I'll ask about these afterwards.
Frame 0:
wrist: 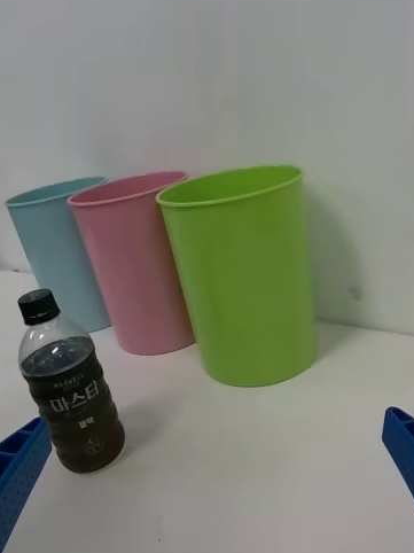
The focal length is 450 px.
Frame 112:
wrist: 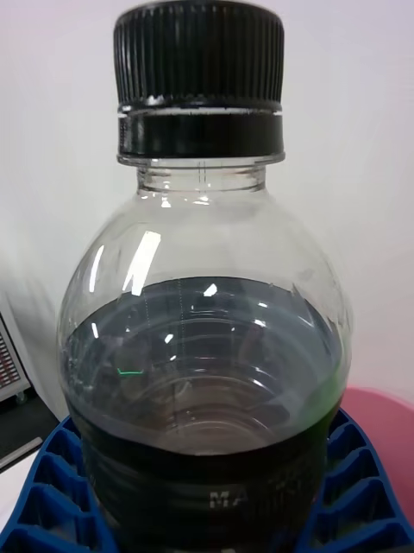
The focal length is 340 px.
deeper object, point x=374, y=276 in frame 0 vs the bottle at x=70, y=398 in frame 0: Point x=374, y=276 in frame 0
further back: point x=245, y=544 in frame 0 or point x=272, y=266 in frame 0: Point x=272, y=266 in frame 0
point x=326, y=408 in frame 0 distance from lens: 46 cm
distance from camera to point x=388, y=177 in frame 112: 24 cm
